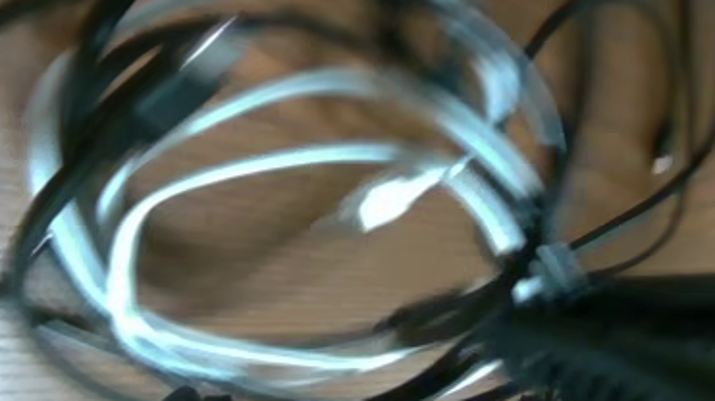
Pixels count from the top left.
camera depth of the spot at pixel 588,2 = 30.3 centimetres.
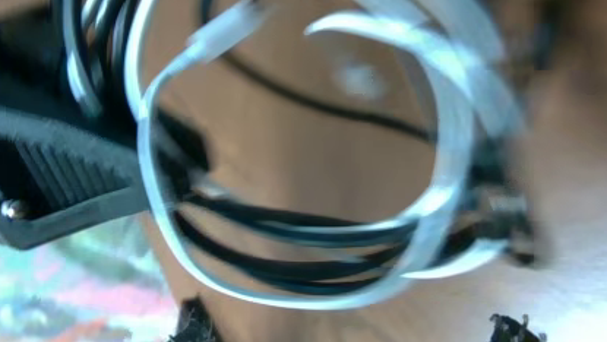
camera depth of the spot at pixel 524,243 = 22.5 centimetres.
